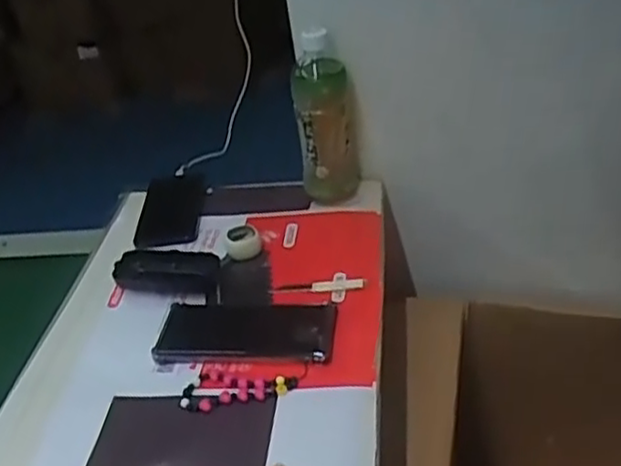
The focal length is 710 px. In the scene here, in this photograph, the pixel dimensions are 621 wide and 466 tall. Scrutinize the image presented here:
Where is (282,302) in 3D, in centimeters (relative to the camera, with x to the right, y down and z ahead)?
(-2.7, 6.8, 69.7)

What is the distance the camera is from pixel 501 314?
84.3 cm

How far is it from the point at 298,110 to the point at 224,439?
37.6cm

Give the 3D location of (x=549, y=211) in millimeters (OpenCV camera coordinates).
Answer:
(339, -30, 1009)

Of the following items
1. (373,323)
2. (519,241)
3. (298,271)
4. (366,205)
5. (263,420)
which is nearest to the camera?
(263,420)

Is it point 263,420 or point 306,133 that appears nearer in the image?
point 263,420

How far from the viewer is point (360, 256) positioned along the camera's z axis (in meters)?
0.804

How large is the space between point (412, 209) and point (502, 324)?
241 millimetres

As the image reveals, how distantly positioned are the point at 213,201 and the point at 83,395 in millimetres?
340

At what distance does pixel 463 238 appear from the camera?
107.6cm

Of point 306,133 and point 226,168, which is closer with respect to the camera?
point 306,133

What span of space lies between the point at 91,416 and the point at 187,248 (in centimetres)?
24.6

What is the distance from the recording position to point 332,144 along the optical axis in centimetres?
80.2

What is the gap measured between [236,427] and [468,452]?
20.06 inches

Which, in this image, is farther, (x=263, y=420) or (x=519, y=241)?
(x=519, y=241)

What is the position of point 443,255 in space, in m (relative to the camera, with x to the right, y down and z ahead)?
(0.210, 0.035, 1.125)

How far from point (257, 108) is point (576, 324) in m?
0.489

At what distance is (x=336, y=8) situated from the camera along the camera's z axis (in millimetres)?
663

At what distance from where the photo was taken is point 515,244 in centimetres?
107.2

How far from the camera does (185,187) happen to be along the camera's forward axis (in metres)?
0.925

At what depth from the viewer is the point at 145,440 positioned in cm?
59.1

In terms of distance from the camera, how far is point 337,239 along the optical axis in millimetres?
814

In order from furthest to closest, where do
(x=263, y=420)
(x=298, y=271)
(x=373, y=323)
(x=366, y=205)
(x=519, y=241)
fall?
(x=519, y=241), (x=366, y=205), (x=298, y=271), (x=373, y=323), (x=263, y=420)
